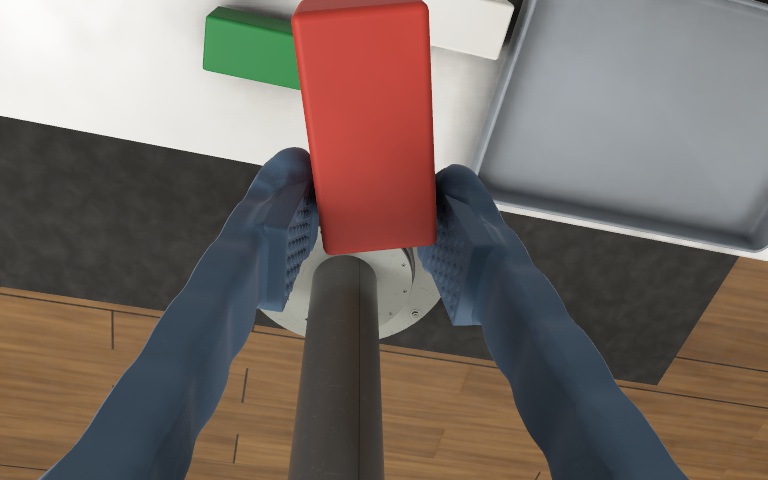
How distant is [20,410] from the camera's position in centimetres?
172.8

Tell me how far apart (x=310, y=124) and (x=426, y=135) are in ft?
0.090

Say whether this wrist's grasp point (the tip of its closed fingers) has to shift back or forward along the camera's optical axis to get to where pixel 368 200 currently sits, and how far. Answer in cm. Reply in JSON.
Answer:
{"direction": "back", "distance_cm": 3.1}

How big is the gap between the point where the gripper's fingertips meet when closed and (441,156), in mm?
220

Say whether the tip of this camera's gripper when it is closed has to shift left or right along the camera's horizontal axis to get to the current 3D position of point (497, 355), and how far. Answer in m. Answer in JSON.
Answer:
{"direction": "right", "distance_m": 0.030}

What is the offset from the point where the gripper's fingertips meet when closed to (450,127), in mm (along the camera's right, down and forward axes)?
(47, -63, 201)

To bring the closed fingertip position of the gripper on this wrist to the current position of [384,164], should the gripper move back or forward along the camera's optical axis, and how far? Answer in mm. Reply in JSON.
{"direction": "back", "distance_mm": 35}

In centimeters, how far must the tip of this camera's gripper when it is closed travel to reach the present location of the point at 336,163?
3.8

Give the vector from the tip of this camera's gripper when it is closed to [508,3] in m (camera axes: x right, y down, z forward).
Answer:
(0.070, -0.117, 0.136)

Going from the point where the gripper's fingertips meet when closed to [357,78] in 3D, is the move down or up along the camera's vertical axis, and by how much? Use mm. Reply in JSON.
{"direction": "up", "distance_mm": 26}

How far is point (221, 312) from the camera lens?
111 millimetres

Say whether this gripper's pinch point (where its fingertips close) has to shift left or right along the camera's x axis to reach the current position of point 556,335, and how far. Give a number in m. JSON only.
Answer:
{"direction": "right", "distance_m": 0.038}

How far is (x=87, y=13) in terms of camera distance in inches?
13.17

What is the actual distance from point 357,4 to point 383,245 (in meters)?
0.058

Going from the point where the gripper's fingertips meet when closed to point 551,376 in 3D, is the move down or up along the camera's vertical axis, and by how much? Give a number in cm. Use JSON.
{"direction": "down", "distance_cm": 3.6}

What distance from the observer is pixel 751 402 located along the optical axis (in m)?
1.814

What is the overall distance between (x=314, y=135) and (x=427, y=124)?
0.027 meters

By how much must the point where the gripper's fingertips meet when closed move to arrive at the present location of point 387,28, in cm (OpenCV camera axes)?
(0.5, -3.6, -5.0)

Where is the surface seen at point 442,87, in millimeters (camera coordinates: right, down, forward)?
(36, -95, 364)

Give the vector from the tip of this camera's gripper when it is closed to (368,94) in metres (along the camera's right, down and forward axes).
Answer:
(0.000, -0.023, -0.043)
